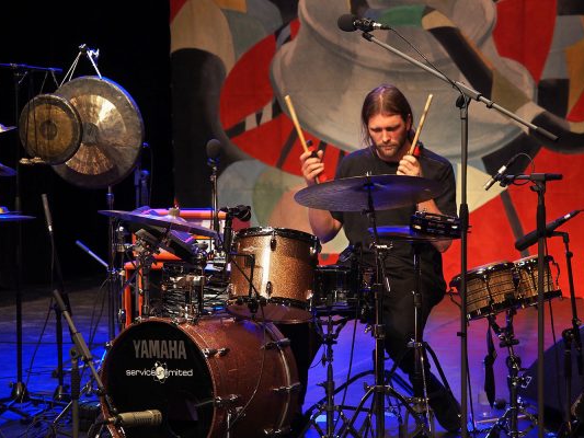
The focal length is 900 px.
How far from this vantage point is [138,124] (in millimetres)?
5716

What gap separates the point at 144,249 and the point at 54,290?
51.0 inches

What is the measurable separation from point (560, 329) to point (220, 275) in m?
3.83

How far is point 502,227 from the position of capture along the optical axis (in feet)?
31.0

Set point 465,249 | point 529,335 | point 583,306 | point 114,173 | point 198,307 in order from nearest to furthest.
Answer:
point 465,249
point 198,307
point 114,173
point 529,335
point 583,306

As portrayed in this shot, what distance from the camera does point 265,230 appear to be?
4370 mm

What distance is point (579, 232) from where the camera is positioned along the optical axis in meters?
9.17

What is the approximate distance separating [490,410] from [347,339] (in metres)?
2.51

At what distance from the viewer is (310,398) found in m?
5.77

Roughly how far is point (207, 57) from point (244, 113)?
77cm

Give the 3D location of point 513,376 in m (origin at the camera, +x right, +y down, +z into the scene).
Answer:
(1.13, 0.80, 4.59)

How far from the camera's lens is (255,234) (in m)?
4.38

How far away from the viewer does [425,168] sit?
16.0ft

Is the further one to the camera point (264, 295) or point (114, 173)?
point (114, 173)

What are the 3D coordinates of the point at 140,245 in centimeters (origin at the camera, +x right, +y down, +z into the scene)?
(-83, 15, 495)

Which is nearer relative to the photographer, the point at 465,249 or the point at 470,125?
the point at 465,249

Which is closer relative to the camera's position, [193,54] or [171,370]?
[171,370]

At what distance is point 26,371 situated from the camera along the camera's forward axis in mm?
6511

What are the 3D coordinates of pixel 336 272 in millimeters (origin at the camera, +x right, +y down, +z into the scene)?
(218, 258, 4365)

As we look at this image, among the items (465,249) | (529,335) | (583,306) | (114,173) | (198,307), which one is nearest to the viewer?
(465,249)

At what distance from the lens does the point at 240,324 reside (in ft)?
15.1

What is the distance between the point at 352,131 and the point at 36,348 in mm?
4271

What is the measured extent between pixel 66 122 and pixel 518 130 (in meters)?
5.36
